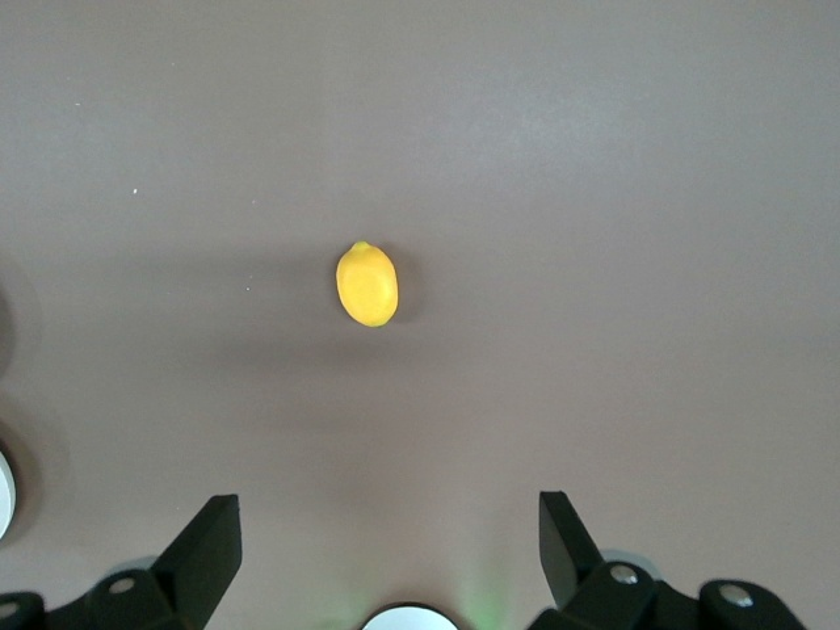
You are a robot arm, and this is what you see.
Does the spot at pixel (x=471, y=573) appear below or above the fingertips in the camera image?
below
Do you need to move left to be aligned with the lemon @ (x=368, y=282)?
yes
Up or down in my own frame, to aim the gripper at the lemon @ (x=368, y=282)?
up
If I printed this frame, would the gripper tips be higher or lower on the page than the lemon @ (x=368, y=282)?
lower
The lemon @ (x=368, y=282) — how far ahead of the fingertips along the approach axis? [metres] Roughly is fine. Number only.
0.36
